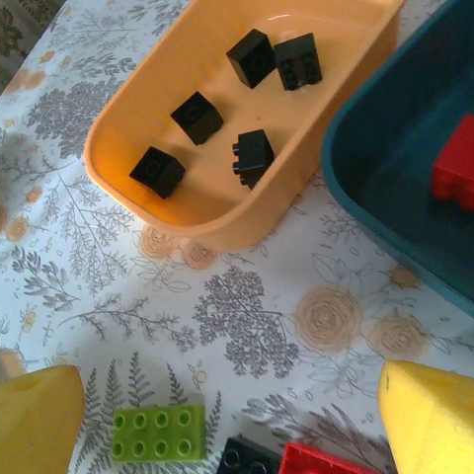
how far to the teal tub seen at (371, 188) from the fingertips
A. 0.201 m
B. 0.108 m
A
